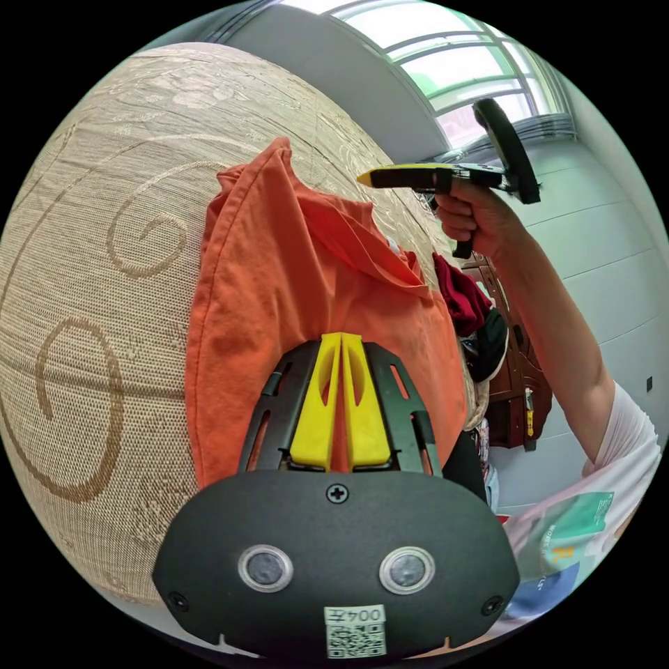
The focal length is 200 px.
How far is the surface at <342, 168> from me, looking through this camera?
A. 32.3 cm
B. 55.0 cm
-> A.
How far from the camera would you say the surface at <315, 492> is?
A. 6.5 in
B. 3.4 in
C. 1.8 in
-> C.
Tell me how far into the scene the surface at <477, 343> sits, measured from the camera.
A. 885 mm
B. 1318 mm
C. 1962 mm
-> A.
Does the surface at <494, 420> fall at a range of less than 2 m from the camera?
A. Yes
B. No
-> A.
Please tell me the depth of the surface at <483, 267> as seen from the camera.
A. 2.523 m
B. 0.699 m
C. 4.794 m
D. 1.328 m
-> D.
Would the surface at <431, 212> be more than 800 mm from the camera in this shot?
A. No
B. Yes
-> B.
